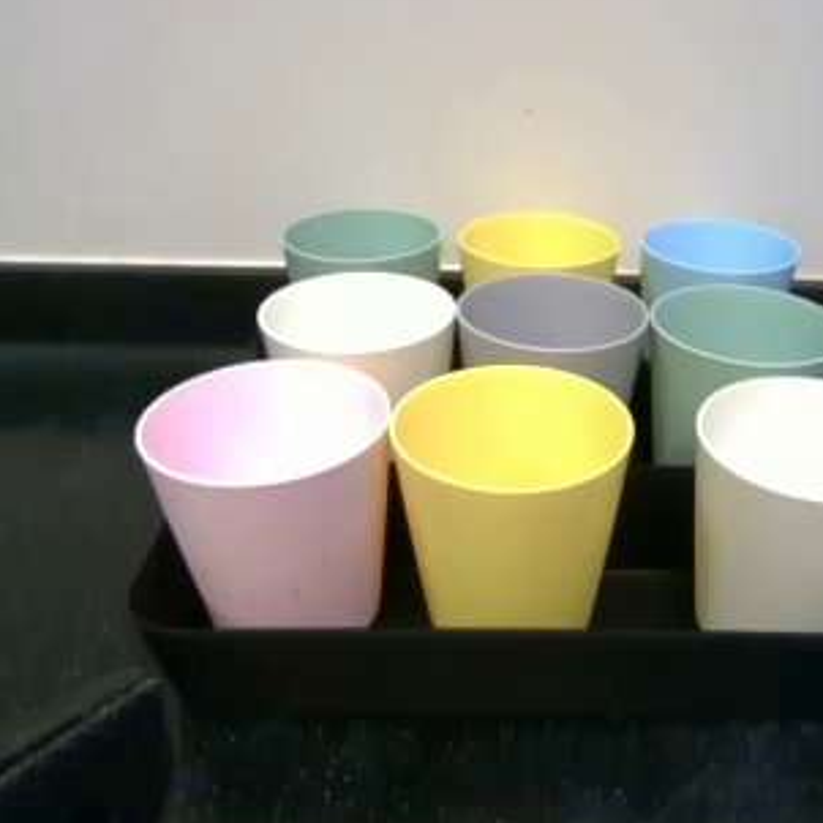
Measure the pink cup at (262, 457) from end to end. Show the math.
True size ~ 8.5 cm
Endpoints: (262, 363), (262, 625)
Size in pixels = 625 - 363 = 262 px
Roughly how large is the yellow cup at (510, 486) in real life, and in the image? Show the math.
True size ~ 8.6 cm
Endpoints: (507, 624), (513, 365)
Size in pixels = sqrt((513 - 507)**2 + (624 - 365)**2) = 259 px
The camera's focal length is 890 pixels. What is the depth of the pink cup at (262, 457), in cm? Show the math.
Distance from the camera = focal length * true size / size in pixels = 890 * 8.5 / 262 = 28.9 cm
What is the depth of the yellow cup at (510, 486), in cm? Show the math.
Distance from the camera = focal length * true size / size in pixels = 890 * 8.6 / 259 = 29.6 cm
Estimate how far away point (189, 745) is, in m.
0.275
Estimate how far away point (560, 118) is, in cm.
44.1
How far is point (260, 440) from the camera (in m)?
0.292
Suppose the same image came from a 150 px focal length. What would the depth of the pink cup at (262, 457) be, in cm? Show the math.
Distance from the camera = focal length * true size / size in pixels = 150 * 8.5 / 262 = 4.9 cm
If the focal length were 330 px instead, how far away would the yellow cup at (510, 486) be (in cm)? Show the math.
Distance from the camera = focal length * true size / size in pixels = 330 * 8.6 / 259 = 11.0 cm
